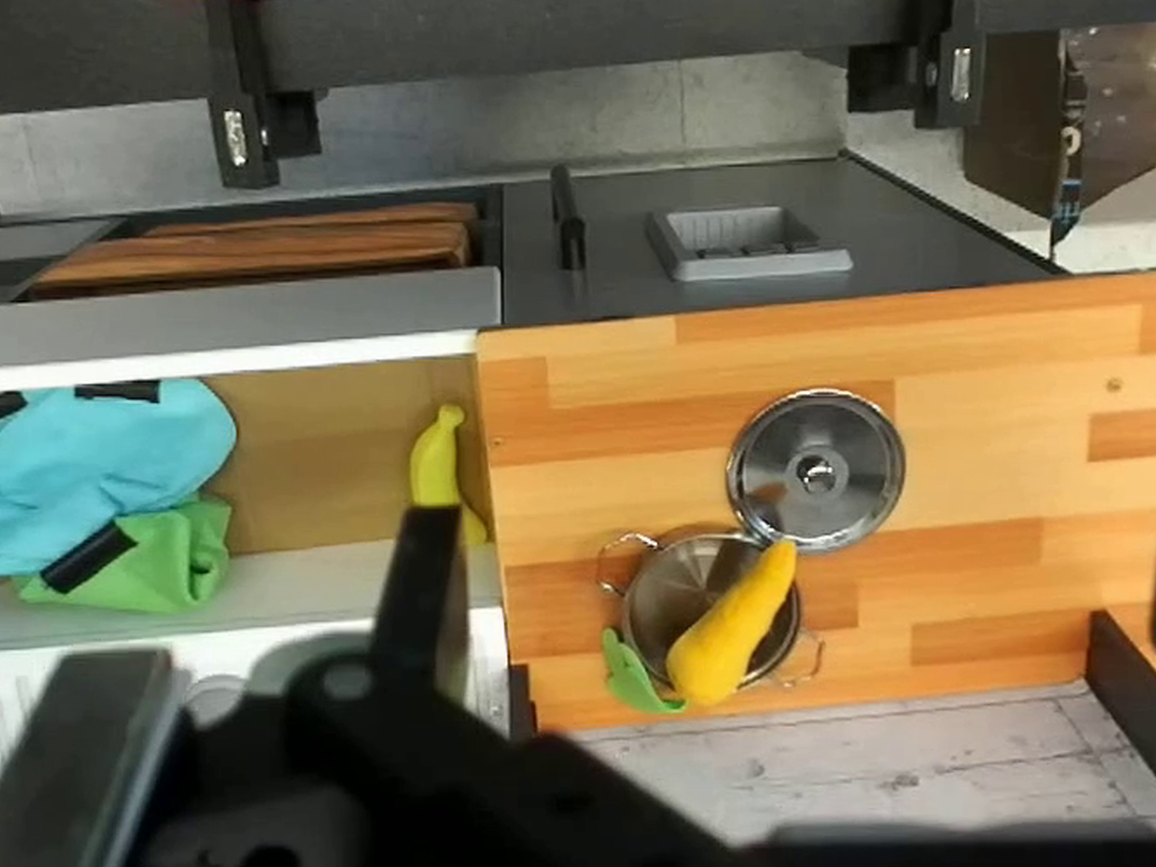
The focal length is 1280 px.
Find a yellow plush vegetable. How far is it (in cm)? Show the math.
Location: (706, 662)
Edge pixels: (679, 692), (793, 575)
Apparent span = √((793 - 679)² + (692 - 575)²) = 163 px
Real span ≈ 8.5 cm
Distance = focal length · real span / apparent span = 1280 · 8.5 / 163 = 66.7 cm
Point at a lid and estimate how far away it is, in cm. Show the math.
Location: (814, 468)
Edge pixels: (727, 469), (904, 469)
Apparent span = 904 - 727 = 177 px
Real span ≈ 9.6 cm
Distance = focal length · real span / apparent span = 1280 · 9.6 / 177 = 69.4 cm
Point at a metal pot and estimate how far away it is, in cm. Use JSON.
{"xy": [697, 563], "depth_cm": 69.4}
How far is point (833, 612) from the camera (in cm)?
71.6
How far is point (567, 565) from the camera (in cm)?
70.2
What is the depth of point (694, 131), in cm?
118.8
